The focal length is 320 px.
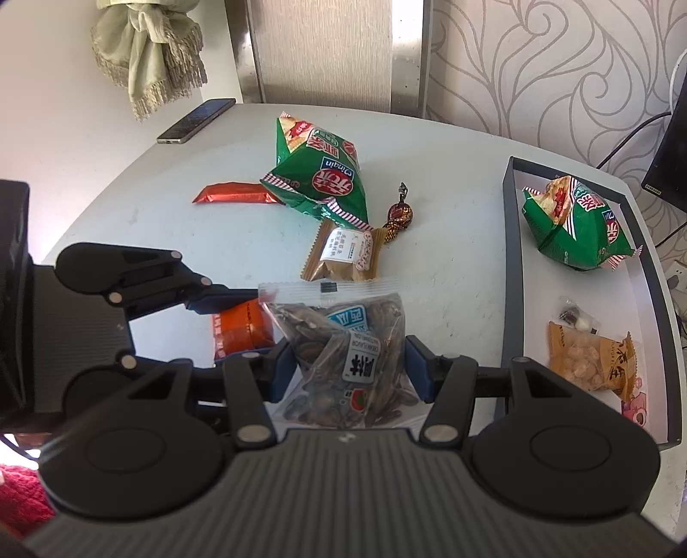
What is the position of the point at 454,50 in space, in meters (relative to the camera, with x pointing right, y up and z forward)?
(0.184, 0.377, 0.441)

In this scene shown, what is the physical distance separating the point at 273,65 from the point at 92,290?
0.579 m

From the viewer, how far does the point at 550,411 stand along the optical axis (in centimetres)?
5.5

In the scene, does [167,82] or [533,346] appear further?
[167,82]

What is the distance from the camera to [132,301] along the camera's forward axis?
0.141 m

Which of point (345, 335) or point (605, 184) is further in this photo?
point (605, 184)

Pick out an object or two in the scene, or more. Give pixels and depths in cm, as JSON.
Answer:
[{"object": "grey tray", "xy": [513, 266], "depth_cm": 24.1}, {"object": "phone", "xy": [196, 120], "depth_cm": 48.8}, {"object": "green fringed cloth", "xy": [145, 56], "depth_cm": 38.2}]

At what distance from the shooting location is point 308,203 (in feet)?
0.894

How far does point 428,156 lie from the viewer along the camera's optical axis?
1.272 ft

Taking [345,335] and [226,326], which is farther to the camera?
[226,326]

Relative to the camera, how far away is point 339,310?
137 mm

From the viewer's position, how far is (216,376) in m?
0.084

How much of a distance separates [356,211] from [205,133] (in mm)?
359

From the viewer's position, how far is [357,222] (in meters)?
0.280

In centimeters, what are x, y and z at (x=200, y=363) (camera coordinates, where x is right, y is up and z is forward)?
(-11.6, -7.6, 22.0)

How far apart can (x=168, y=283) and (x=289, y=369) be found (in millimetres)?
99

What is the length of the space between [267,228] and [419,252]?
15.0 centimetres

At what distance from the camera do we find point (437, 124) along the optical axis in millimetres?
446
